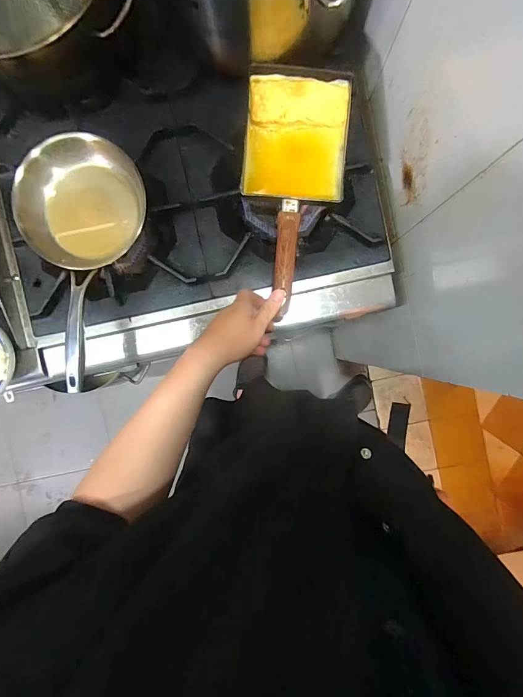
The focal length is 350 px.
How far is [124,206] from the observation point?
577 mm

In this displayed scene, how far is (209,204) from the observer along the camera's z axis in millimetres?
584

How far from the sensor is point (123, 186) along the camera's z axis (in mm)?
559

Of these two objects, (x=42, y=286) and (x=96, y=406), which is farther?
(x=96, y=406)

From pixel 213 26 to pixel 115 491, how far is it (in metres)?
0.63

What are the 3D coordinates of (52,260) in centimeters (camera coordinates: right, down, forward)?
(-31.6, -13.4, 53.4)

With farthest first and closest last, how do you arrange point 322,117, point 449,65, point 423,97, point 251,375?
1. point 251,375
2. point 322,117
3. point 423,97
4. point 449,65

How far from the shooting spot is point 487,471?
1.48 m

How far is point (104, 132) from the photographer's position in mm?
612

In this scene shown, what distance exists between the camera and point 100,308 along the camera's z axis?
1.997 ft

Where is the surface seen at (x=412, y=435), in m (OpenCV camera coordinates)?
(0.657, 0.377, 1.485)

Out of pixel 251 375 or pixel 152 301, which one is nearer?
pixel 152 301

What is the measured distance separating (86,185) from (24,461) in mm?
1460

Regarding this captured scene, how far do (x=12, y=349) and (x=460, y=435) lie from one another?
1651 mm

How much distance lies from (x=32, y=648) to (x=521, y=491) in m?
1.86

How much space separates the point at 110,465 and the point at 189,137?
0.51 meters

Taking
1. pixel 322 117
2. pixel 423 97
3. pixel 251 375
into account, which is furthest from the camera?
pixel 251 375

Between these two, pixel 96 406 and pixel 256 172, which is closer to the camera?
pixel 256 172

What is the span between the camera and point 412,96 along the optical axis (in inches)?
18.53

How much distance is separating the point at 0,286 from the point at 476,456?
1.76 m

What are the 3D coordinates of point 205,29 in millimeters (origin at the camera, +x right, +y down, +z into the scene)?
(-79, -460, 503)

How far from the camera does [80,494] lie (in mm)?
358

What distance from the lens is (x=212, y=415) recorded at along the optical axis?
589 mm
